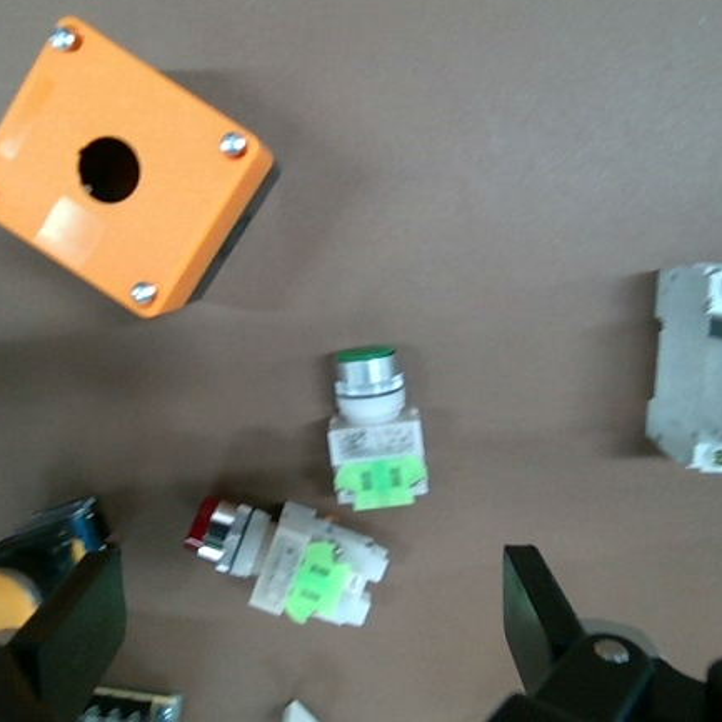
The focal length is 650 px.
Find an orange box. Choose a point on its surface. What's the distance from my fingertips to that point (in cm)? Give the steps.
Where the fingertips would meet: pixel (313, 559), depth ~ 16.4 cm
Orange box: pixel (120, 164), depth ~ 22.2 cm
Forward = object depth - fingertip depth = 22.2 - 16.4 = 5.8 cm
Right of the fingertips ~ -7.0 cm
Down from the fingertips ~ -11.5 cm
Total distance = sqrt(forward**2 + right**2 + down**2) = sqrt(5.8**2 + (-7.0)**2 + (-11.5)**2) = 14.7 cm
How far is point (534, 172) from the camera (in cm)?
27.2
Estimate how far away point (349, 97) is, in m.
0.270
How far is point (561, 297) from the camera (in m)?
0.278
